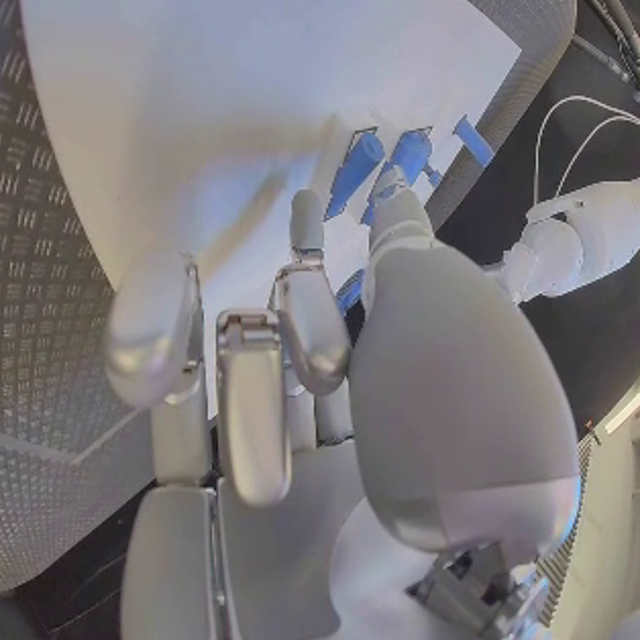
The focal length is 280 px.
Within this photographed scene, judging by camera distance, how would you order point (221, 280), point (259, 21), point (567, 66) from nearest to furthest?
point (259, 21) → point (221, 280) → point (567, 66)

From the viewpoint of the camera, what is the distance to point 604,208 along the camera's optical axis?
0.223 metres

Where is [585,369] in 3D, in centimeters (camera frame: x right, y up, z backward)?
(105.1, -20.0, -76.8)

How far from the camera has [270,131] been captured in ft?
0.327

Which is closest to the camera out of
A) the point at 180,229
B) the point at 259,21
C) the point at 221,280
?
the point at 259,21

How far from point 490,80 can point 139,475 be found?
546 millimetres

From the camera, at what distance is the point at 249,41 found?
2.61 inches

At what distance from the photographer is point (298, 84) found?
9.0 centimetres

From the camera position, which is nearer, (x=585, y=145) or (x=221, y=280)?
(x=221, y=280)

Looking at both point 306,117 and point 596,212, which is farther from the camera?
point 596,212

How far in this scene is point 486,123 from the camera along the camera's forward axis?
0.305m

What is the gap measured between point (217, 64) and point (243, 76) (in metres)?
0.011

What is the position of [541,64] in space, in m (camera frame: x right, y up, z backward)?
(0.369, 0.346, -0.279)

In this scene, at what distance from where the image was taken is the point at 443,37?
4.51 inches

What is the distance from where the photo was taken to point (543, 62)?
0.280 m

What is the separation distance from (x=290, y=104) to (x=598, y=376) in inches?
52.12

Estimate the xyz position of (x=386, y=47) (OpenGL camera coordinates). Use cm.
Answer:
(2.8, 10.2, -10.0)

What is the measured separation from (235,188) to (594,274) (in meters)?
0.422

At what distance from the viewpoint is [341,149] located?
137mm

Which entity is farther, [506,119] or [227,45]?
[506,119]

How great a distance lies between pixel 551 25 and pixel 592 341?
39.84 inches

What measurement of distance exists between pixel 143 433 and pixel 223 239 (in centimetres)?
19.6

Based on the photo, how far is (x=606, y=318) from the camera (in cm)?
67.9
